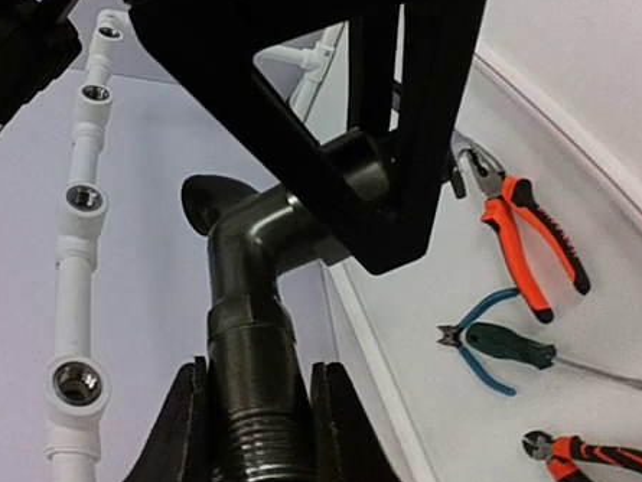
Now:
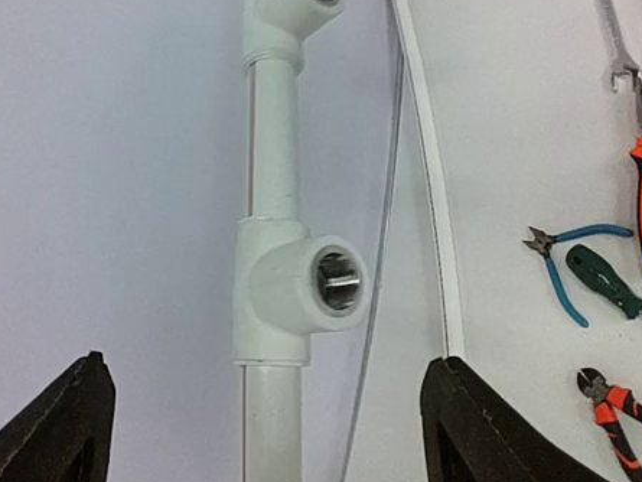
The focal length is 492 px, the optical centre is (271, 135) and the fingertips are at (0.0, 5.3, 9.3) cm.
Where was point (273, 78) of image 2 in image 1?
[69, 270]
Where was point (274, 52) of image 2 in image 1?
[69, 252]
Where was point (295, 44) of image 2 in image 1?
[85, 244]
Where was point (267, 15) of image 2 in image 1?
[61, 229]
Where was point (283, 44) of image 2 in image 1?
[74, 245]
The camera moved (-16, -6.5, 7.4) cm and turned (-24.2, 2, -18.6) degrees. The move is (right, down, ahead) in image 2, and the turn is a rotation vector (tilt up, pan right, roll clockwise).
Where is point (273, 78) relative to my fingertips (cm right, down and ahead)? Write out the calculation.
In image 1: (69, 270)
Lens distortion: too large to triangulate
Depth by eye ≈ 24.0 cm
Right of the camera = (x − centre x) × depth ÷ focal length = (273 − 271) × 24.0 ÷ 492 = 0.1 cm
Down from the camera = (y − centre y) × depth ÷ focal length = (78 − 135) × 24.0 ÷ 492 = -2.8 cm
From the fingertips = (right, down, depth) − fingertips = (0.1, -2.8, 24.0) − (0.0, 5.3, 9.3) = (0.1, -8.1, 14.7) cm
Between the fingers? no
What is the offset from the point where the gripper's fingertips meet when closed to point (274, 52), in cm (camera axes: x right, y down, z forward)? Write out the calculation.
In image 1: (69, 252)
Lens distortion: too large to triangulate
Depth by eye ≈ 24.7 cm
Right of the camera = (x − centre x) × depth ÷ focal length = (274 − 271) × 24.7 ÷ 492 = 0.2 cm
Down from the camera = (y − centre y) × depth ÷ focal length = (52 − 135) × 24.7 ÷ 492 = -4.2 cm
From the fingertips = (right, down, depth) − fingertips = (0.2, -4.2, 24.7) − (0.0, 5.3, 9.3) = (0.2, -9.5, 15.4) cm
Between the fingers? no
